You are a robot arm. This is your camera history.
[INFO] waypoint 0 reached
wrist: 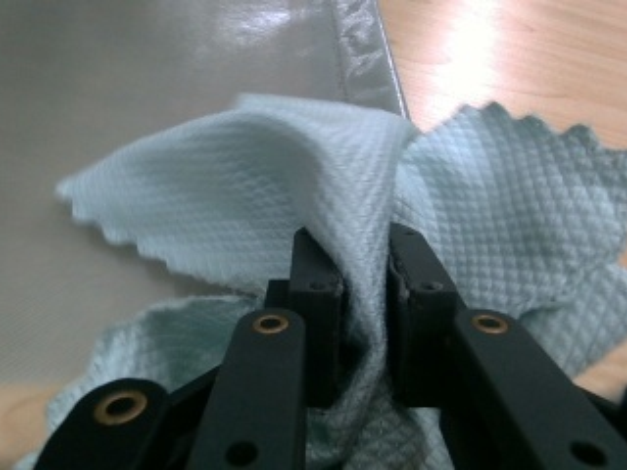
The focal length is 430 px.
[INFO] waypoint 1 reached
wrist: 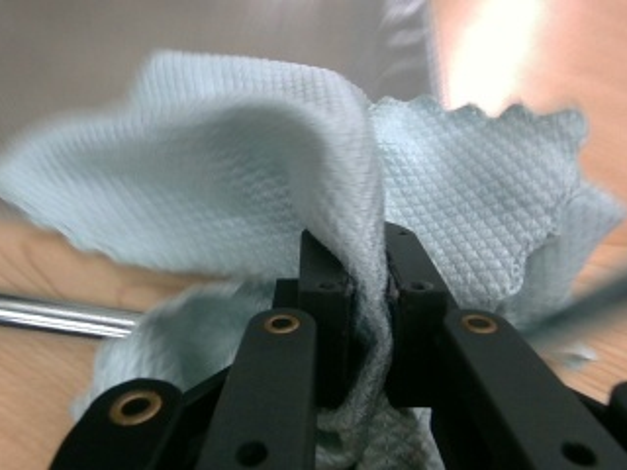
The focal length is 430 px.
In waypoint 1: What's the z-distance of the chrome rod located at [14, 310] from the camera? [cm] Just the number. 10.8
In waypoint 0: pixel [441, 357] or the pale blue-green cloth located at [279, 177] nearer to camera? pixel [441, 357]
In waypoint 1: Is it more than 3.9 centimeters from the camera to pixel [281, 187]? Yes.
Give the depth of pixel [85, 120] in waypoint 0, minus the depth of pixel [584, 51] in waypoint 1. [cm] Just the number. -7.6
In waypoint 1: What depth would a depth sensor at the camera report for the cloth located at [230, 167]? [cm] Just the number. 9.5
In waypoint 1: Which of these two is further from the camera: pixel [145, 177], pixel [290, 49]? pixel [290, 49]
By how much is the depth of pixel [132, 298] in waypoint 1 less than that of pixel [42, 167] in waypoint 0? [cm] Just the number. 5.6
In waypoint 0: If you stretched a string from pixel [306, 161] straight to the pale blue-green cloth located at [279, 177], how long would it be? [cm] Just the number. 0.9
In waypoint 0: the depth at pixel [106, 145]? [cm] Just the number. 16.5
